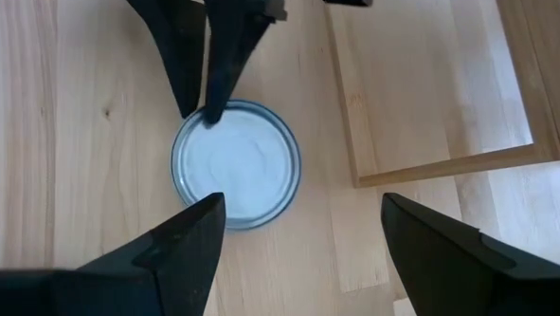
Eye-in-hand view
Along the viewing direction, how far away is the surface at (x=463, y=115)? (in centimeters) 31.4 cm or so.
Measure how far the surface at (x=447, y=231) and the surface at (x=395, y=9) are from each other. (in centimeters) Looks like 29.8 cm.
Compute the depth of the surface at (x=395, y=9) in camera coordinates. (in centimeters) 31.1 cm from the camera.
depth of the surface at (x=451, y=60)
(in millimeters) Around 323 mm.
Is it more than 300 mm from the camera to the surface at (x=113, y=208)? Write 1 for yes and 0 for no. 0
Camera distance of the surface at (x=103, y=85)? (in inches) Somewhere near 8.3 in.
